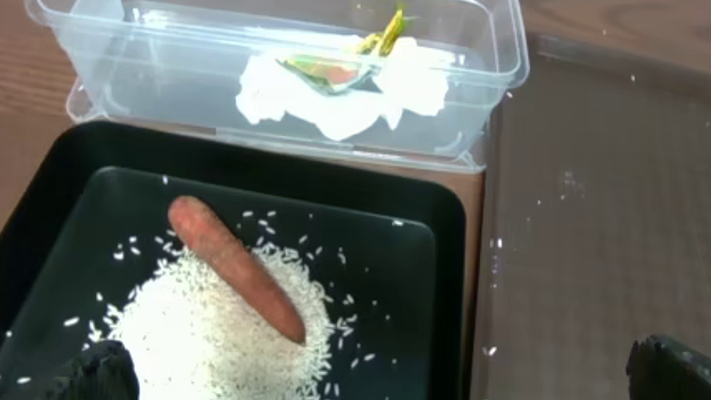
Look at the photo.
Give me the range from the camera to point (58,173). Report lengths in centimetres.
35.1

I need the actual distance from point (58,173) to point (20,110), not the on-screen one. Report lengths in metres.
0.102

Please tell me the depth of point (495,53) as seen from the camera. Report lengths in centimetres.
39.4

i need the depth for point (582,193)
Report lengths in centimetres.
42.6

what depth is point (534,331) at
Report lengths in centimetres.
36.1

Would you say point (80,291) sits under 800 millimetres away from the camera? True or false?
true

